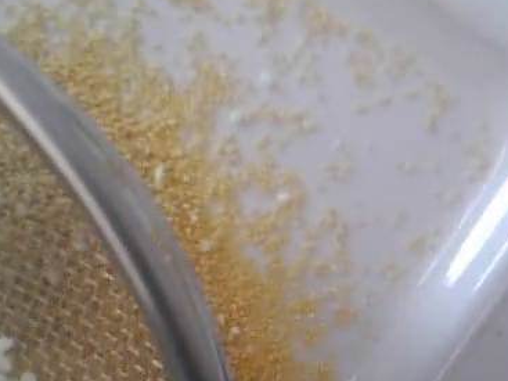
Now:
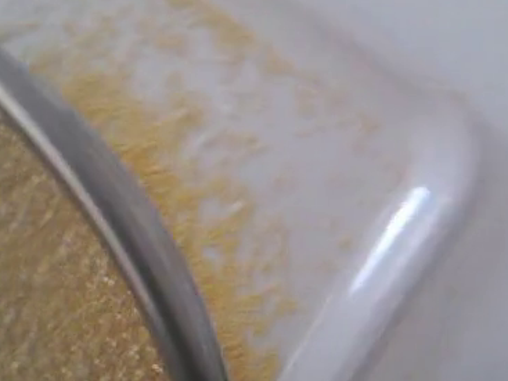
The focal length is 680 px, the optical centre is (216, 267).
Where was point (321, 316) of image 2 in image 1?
[393, 325]
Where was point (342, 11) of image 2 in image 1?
out of view
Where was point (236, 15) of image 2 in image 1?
out of view
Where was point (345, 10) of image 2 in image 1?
out of view
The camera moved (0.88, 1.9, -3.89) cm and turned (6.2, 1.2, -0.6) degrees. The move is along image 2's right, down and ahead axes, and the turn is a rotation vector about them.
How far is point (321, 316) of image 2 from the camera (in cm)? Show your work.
Match in image 1: (393, 325)
Lens distortion: small
Without the rotation = (393, 325) rotated by (-6.2, -1.2, 0.6) degrees = (379, 401)
Disparity in y = 401 - 316 = 85 px
Pixels from centre = 401 - 267 = 134 px
Depth = (focal length * move down - pixels from centre * move ahead) / disparity = (680 * 1.9 - 134 * (-3.89)) / 85 = (1292 - (-521.26)) / 85 = 1813.26 / 85 = 21.3 cm
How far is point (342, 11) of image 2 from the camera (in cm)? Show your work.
Match in image 1: out of view, so can't triangulate
Depth ~ 20.4 cm
